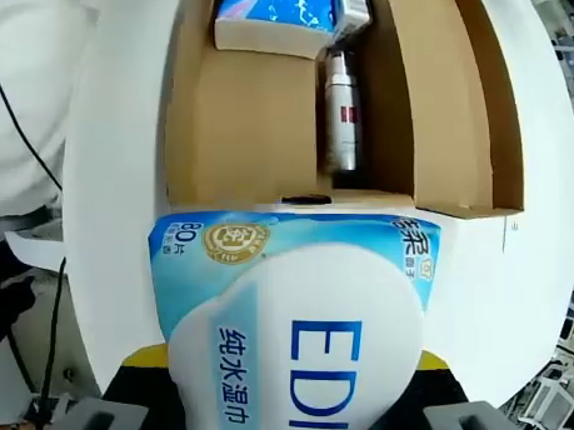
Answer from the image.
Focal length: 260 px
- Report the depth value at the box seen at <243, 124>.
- Roughly 22.2 centimeters.
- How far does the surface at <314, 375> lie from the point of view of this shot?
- Roughly 5.9 centimeters.
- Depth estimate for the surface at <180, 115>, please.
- Roughly 15.8 centimeters.
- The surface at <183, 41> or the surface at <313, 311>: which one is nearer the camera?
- The surface at <313, 311>.
